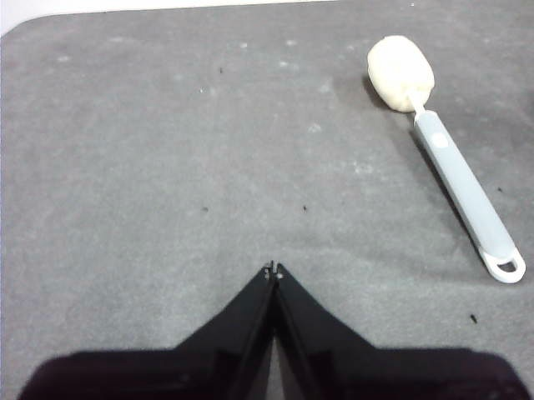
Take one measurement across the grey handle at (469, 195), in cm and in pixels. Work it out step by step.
True size ~ 2.0 cm
Edge pixels: (455, 203), (483, 189)
Size in pixels = sqrt((483 - 455)**2 + (203 - 189)**2) = 31 px
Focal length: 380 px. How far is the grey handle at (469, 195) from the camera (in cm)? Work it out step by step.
Depth = focal length * true size / size in pixels = 380 * 2.0 / 31 = 24.5 cm
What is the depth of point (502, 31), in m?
0.532
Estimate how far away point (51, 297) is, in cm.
22.2
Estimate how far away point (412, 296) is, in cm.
21.5
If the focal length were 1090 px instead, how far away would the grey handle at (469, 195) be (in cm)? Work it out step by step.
Depth = focal length * true size / size in pixels = 1090 * 2.0 / 31 = 70.3 cm
